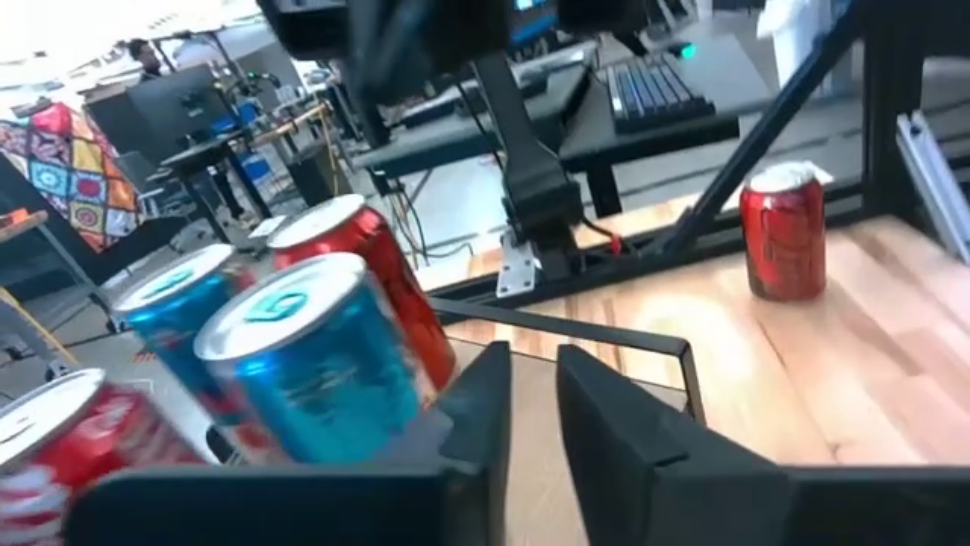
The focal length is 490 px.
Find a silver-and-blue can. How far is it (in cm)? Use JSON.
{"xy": [167, 305], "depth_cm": 20.0}
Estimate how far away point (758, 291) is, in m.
0.477
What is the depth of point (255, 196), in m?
4.168
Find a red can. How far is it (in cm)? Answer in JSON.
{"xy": [782, 199], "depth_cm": 41.4}
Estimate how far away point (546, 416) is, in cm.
25.1
